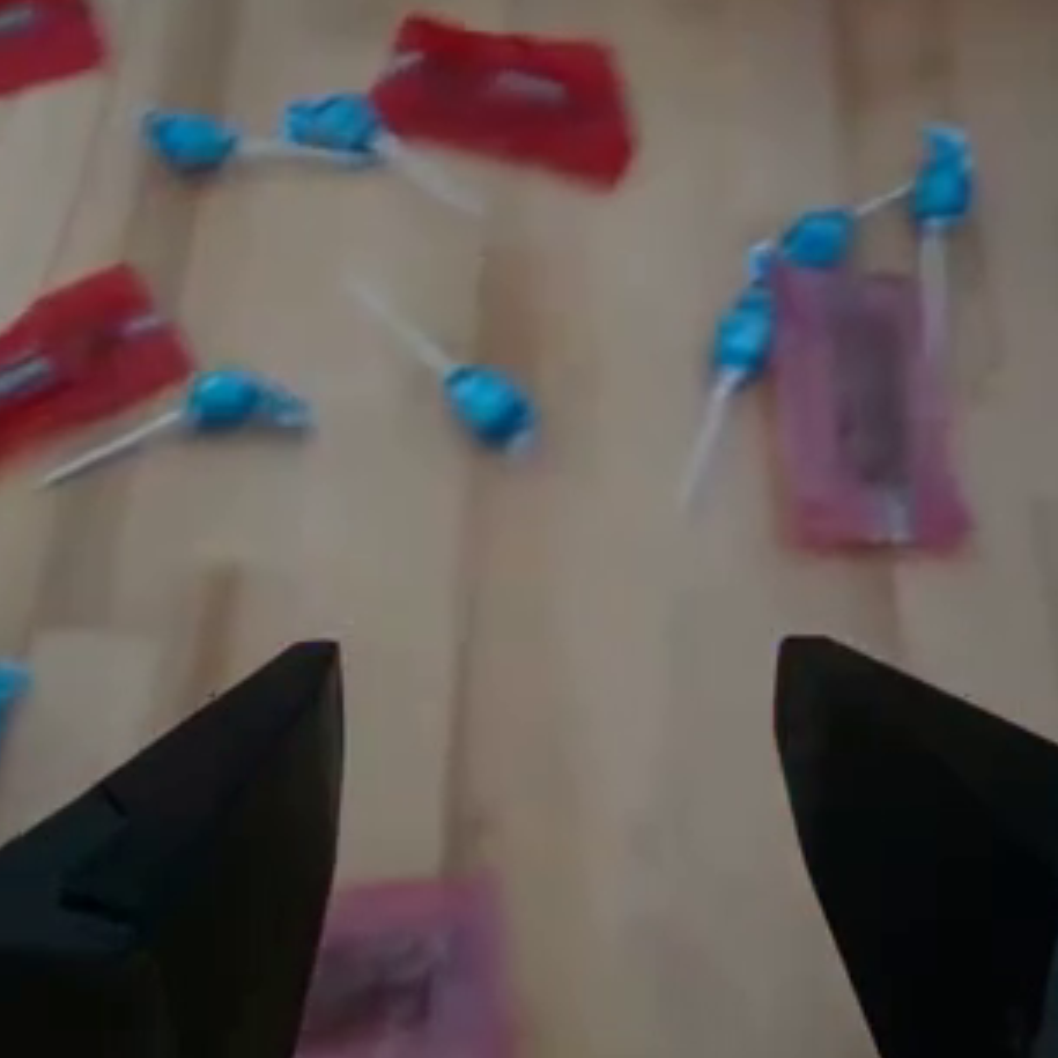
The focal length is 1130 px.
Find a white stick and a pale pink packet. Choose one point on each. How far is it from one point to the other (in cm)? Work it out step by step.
White stick: pixel (164, 421), depth ≈ 39.2 cm
Pale pink packet: pixel (872, 487), depth ≈ 37.0 cm
Gap across the image ≈ 24.0 cm
Depth gap = 39.2 − 37.0 = 2.2 cm
Total distance = √(gap across the image² + depth gap²) = √(24.0² + 2.2²) = 24.1 cm
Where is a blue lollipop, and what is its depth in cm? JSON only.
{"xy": [234, 404], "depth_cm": 38.0}
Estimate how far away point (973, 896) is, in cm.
7.2
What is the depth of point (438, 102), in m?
0.451
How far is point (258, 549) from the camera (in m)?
0.370
